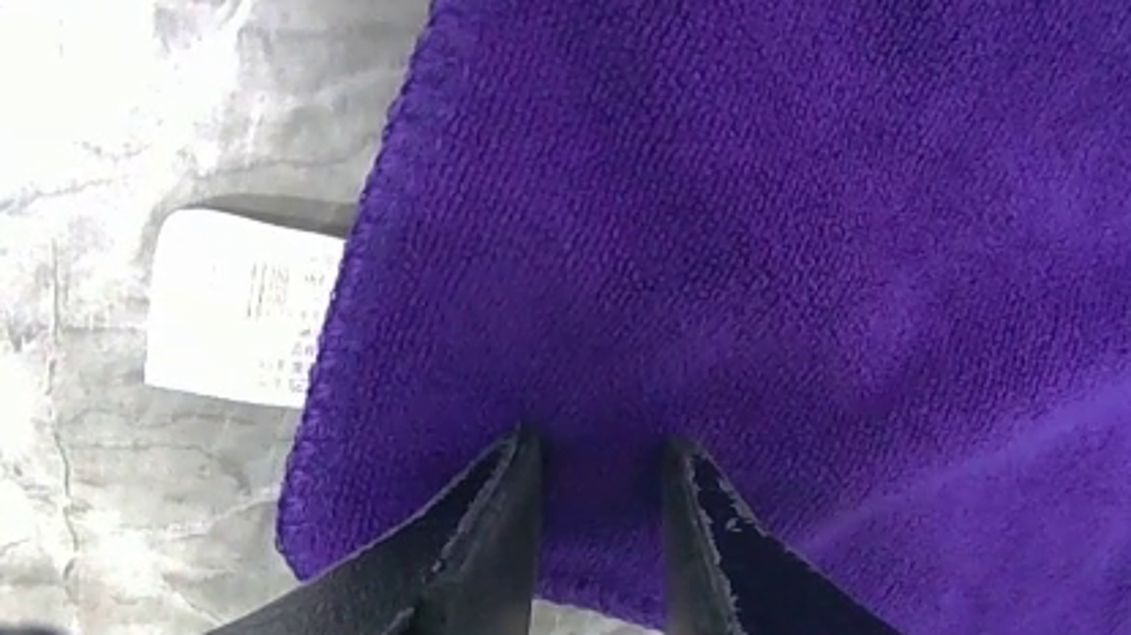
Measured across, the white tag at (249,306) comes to 0.8 inches.
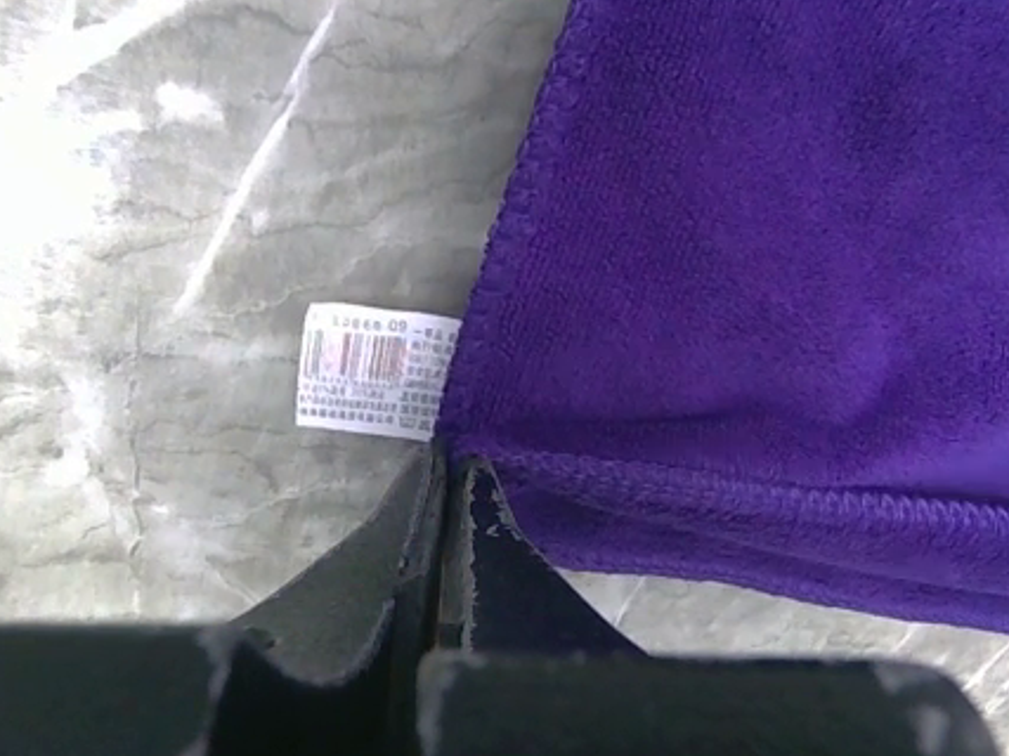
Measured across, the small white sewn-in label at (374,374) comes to 1.0 inches.
